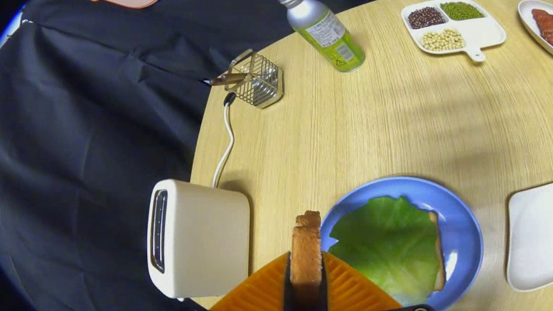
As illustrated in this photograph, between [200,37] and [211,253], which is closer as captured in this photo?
[211,253]

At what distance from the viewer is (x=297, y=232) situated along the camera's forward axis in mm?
123

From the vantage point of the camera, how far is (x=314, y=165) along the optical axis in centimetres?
36.2

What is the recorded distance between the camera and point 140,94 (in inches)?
33.05

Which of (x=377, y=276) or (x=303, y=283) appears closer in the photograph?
(x=303, y=283)

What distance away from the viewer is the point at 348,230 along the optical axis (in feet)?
0.85

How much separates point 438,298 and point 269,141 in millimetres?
409

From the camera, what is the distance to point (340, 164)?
331 mm

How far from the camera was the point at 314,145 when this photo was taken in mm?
376

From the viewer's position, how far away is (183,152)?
968 millimetres

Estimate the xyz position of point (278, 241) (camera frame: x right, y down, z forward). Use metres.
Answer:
(0.000, 0.163, 0.361)

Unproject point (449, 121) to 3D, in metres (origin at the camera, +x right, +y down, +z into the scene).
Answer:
(0.216, -0.053, 0.234)

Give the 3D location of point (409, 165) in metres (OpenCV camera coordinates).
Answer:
(0.166, 0.013, 0.260)

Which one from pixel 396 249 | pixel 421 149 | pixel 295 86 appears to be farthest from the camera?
pixel 295 86

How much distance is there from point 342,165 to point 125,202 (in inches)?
31.00

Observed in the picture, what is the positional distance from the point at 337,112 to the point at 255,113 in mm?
217

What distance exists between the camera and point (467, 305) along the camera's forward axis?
0.14 m

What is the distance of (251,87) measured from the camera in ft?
1.42

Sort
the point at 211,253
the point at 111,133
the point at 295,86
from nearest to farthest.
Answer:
the point at 211,253
the point at 295,86
the point at 111,133

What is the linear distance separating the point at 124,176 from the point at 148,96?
38.6cm

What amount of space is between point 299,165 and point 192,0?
0.64 m

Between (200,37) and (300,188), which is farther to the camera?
(200,37)

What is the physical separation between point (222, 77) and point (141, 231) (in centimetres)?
71.7
